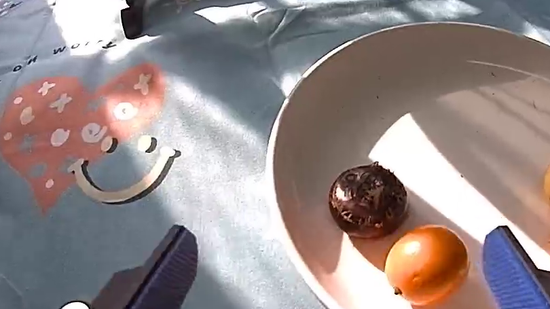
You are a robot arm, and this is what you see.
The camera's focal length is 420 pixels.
Facing the same way as the lens, would the white plate located at <474, 65> be off to your left or right?
[A] left
[B] right
=> [B] right
If you read the photo like a line of Hebrew text, does the dark wrinkled passion fruit located at <366, 198> come before or after the middle?
[A] before
[B] after
=> [A] before
